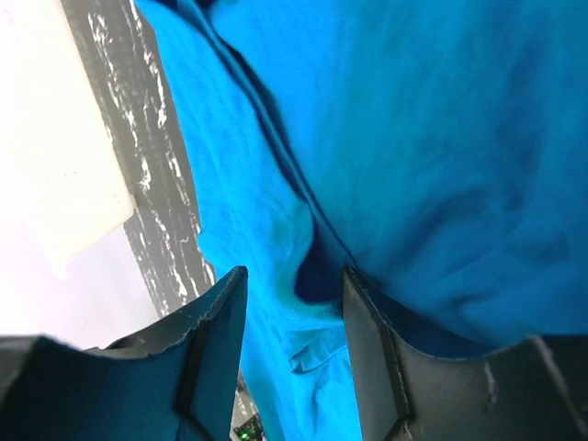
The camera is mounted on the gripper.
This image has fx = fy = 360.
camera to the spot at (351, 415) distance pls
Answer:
About 18.1 centimetres from the camera.
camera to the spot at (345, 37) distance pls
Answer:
About 10.2 centimetres from the camera.
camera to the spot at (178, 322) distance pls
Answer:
About 8.7 centimetres from the camera.
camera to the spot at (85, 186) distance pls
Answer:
About 39.1 centimetres from the camera.
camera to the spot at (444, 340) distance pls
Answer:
About 7.2 centimetres from the camera.
